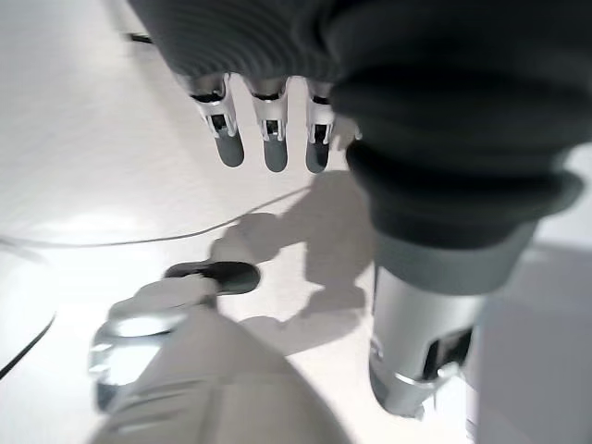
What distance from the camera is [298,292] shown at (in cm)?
66.5

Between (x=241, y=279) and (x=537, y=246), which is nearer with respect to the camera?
(x=537, y=246)

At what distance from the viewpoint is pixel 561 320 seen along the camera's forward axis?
1.314 ft

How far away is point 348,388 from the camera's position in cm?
69.7

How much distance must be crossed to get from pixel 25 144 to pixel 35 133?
0.088ft

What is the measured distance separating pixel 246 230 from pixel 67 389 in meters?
0.45

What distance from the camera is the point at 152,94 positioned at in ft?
1.88

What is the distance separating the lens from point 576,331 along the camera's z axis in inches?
15.03

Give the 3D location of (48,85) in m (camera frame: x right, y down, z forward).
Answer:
(-0.449, -0.292, 0.529)

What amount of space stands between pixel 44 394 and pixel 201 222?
42.9cm

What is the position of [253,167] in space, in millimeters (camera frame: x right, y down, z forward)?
(-86, -170, 632)

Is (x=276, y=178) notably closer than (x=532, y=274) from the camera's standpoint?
No

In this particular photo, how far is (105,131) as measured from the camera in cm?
55.6

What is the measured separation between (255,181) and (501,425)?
0.64 m

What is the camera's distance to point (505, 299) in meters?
0.48

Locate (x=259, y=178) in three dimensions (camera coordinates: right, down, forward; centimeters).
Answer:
(-7.4, -14.7, 63.5)

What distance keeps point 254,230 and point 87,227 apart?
320 mm

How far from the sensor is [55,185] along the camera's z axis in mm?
538

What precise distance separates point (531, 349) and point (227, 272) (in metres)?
0.54

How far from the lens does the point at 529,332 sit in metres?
0.44

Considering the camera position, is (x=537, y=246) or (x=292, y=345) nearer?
(x=537, y=246)
